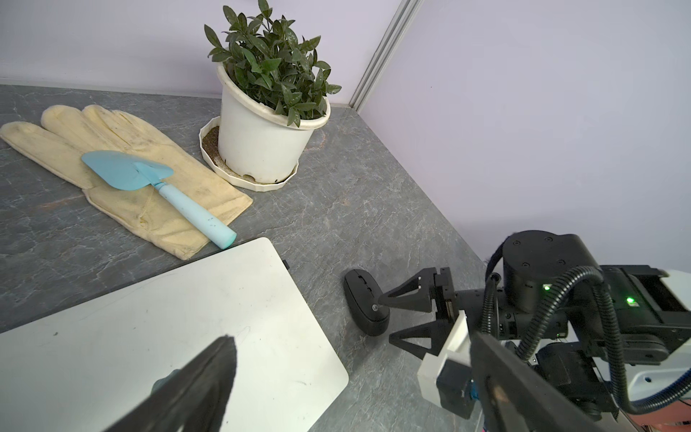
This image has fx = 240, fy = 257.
* **depth to the wireless mouse located at 365,302 (cm):** 35
* **lens-to-point 235,412 distance (cm):** 23
* **camera-to-point 139,324 distance (cm):** 23
* **Euclidean point 103,107–the wireless mouse located at 365,302 (cm):** 47
* **estimated depth of point 159,284 (cm):** 26
* **nearest pick (point 317,65, point 343,75):** point 317,65
* **point 93,372 camera distance (cm):** 20
